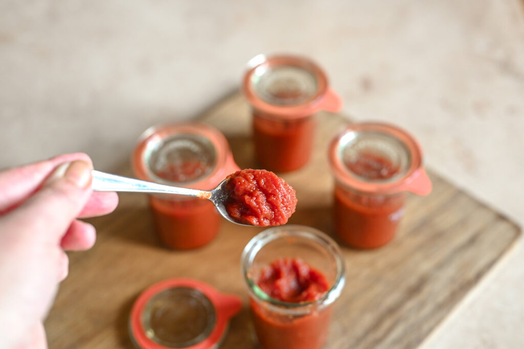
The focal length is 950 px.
The jar filled with tomato paste at (183, 170) has a width of 2.8 in.
Along its longest axis, the jar rim at (190, 129) measures 2.8 in.
The distance separating the glass lid at (178, 318) and the jar filled with tomato paste at (183, 170) is roughly 4.0 in.
